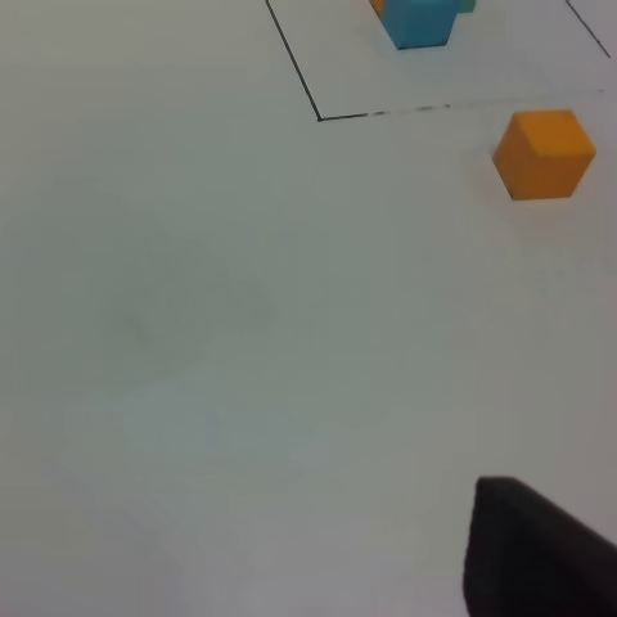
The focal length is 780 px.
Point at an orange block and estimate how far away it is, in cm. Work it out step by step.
Location: (544, 154)
Edges: (542, 110), (547, 198)
Size in the image = sqrt((547 - 542)^2 + (198 - 110)^2) = 88 px
Physical size: about 5.4 cm
Distance = focal length * physical size / size in the image = 780 * 5.4 / 88 = 47.9 cm
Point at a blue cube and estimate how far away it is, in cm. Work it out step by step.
Location: (415, 22)
Edges: (383, 24), (453, 24)
Size in the image = 453 - 383 = 70 px
Physical size: about 5.1 cm
Distance = focal length * physical size / size in the image = 780 * 5.1 / 70 = 56.8 cm
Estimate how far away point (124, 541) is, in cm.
35.0
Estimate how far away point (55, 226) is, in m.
0.461
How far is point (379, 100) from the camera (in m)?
0.551
